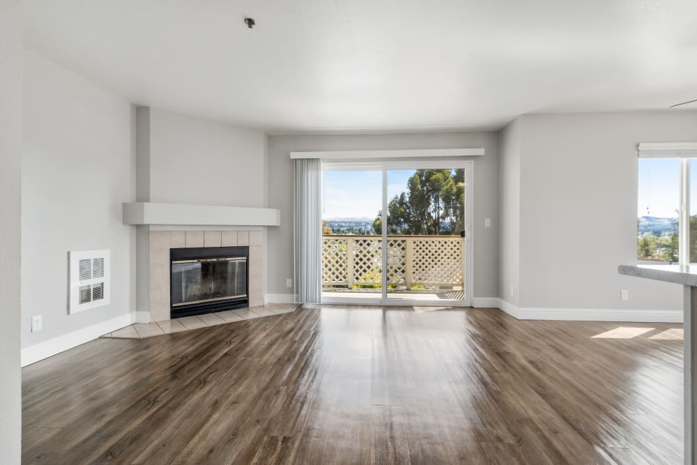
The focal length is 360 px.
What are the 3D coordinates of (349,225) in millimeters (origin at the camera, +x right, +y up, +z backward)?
(15, 103, -5258)

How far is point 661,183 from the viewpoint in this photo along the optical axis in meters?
4.11

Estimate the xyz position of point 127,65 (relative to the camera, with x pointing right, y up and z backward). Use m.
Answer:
(-1.85, 1.39, -2.98)

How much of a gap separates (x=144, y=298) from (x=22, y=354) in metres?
1.32

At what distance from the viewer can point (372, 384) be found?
2.40 metres

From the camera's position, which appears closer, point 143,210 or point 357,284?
point 143,210

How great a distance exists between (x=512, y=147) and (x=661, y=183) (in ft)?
5.47

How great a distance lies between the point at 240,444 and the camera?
1.70m

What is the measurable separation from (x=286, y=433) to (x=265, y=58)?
2.64m

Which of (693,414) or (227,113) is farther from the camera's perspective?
(227,113)

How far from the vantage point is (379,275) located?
5348mm

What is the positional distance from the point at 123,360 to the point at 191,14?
2.58 metres

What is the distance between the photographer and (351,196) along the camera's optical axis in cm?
519

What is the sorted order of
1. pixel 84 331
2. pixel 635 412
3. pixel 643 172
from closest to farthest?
pixel 635 412, pixel 84 331, pixel 643 172

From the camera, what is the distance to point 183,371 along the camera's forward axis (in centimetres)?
259

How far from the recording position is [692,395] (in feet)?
4.24

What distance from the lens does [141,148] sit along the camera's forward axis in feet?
13.1

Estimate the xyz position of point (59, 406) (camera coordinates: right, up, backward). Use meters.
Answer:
(-1.68, -1.01, -2.08)

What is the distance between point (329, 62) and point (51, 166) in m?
2.43

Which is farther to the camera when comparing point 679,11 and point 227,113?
point 227,113

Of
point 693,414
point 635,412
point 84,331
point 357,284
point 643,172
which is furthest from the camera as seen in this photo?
point 357,284

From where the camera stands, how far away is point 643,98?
3.67 metres

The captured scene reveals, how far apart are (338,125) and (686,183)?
411 cm
